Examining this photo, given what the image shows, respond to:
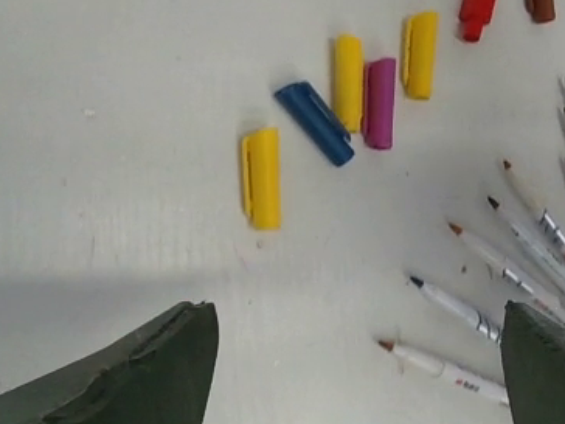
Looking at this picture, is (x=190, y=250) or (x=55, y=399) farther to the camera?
(x=190, y=250)

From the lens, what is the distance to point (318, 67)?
27.4cm

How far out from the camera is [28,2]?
229 millimetres

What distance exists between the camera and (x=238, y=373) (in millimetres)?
250

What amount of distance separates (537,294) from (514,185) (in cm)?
5.9

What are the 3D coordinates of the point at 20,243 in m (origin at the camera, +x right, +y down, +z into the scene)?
(-0.090, 0.011, 0.223)

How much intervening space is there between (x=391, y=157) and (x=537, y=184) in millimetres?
97

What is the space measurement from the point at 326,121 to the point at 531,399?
0.549ft

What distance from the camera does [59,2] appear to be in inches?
9.19

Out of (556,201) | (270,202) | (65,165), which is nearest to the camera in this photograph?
(65,165)

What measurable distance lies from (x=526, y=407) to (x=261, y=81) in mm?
182

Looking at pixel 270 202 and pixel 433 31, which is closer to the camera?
pixel 270 202

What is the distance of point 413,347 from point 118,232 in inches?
5.67

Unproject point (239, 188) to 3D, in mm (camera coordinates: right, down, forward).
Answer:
(-17, -9, 256)

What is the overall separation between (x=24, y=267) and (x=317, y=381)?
125 mm

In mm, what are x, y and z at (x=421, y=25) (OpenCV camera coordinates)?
(66, -88, 287)

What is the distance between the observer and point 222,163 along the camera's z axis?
9.98 inches

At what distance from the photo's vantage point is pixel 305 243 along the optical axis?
0.871 feet

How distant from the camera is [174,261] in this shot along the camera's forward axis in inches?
9.57

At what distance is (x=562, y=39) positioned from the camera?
0.337 m

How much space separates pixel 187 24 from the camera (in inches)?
9.91

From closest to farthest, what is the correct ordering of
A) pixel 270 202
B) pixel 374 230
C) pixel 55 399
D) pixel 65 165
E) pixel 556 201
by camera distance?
pixel 55 399 < pixel 65 165 < pixel 270 202 < pixel 374 230 < pixel 556 201

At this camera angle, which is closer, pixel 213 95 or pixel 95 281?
pixel 95 281
